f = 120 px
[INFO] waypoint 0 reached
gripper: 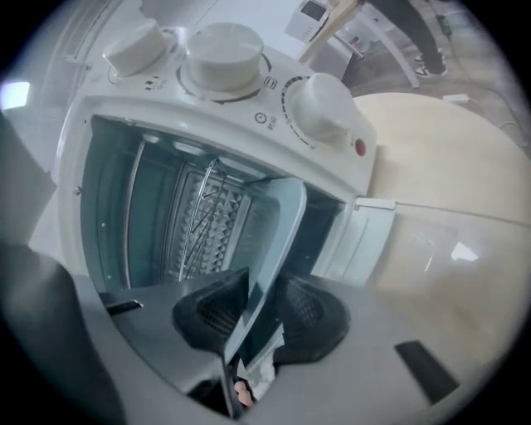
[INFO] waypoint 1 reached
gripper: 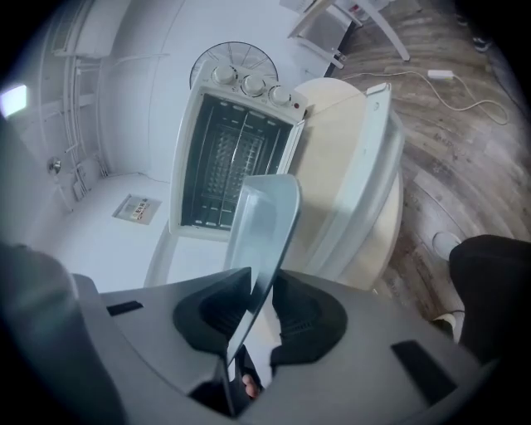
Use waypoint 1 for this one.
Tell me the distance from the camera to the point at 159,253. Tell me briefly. Estimated at 1094mm.
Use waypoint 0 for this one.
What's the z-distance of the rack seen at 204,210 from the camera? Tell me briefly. Estimated at 291mm.
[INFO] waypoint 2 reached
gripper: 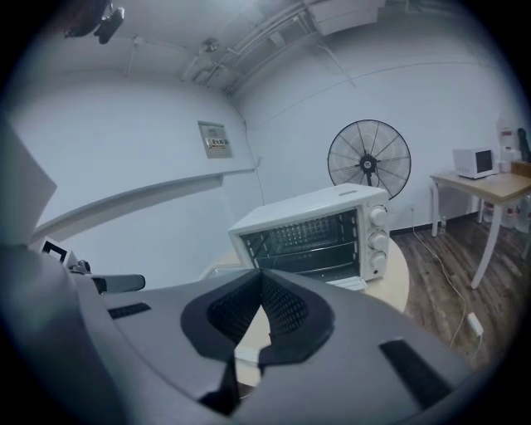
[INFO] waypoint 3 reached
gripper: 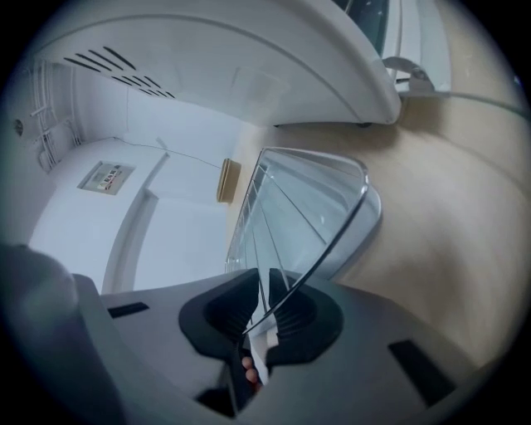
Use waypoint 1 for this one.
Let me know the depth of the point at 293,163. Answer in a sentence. Its depth is about 297mm.
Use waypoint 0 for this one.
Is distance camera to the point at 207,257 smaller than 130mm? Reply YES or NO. NO
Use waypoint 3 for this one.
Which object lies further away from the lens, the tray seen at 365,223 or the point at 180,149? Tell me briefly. Probably the point at 180,149.
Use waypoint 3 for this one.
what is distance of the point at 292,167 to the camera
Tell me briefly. 159mm from the camera.
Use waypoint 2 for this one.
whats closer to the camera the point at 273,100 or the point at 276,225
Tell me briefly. The point at 276,225, by the look of it.
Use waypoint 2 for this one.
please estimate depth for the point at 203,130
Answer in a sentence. The depth is 1415mm.
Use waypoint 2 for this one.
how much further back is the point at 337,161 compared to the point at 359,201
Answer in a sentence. The gap is 842mm.
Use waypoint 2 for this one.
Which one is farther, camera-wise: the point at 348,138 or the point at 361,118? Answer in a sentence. The more distant is the point at 361,118.
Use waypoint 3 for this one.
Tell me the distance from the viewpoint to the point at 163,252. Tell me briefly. Looks like 820mm.
